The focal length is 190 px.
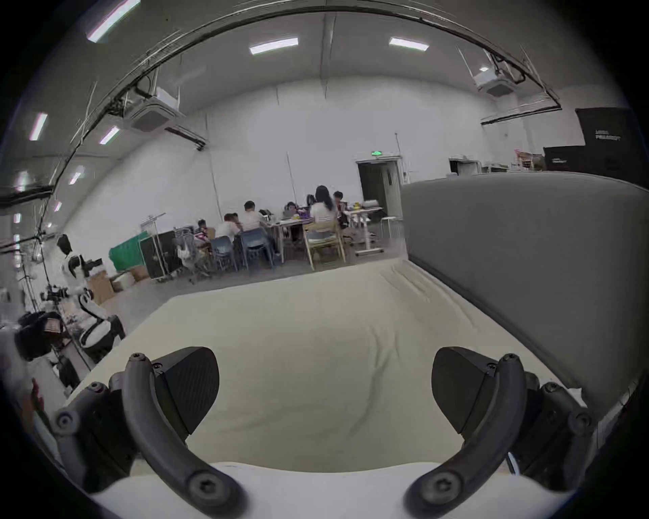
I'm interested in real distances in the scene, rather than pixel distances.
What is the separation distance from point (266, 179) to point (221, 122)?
2791 mm

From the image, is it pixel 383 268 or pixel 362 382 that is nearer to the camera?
pixel 362 382

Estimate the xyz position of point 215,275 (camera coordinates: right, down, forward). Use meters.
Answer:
(-2.385, 0.334, 3.805)

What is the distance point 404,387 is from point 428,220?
81.7cm

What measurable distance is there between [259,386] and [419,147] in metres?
7.456

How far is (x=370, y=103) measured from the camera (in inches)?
194.85

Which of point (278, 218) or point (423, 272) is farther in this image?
point (278, 218)

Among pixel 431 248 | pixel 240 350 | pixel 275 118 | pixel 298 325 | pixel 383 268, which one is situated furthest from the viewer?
pixel 275 118

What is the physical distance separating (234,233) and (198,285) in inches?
50.40

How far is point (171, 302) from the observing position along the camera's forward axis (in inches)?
49.25

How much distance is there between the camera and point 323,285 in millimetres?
1143

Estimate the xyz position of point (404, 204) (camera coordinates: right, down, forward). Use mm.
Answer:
(534, -371, 1185)

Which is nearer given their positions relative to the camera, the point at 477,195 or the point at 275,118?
the point at 477,195

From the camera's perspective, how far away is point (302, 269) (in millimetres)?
3144

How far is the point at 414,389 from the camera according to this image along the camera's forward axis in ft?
1.261

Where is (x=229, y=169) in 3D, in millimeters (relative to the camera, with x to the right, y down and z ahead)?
(-3078, -2939, 5322)

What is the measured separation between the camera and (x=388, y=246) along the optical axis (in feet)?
11.699

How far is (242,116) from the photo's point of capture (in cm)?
483.0

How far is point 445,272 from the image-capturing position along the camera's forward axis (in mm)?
838

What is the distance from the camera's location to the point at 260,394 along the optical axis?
1.474 ft

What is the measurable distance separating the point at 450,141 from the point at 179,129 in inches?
354.08

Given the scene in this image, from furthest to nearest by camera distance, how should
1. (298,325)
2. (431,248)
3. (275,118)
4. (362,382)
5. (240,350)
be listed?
(275,118), (431,248), (298,325), (240,350), (362,382)

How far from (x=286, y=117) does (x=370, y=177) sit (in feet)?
11.711
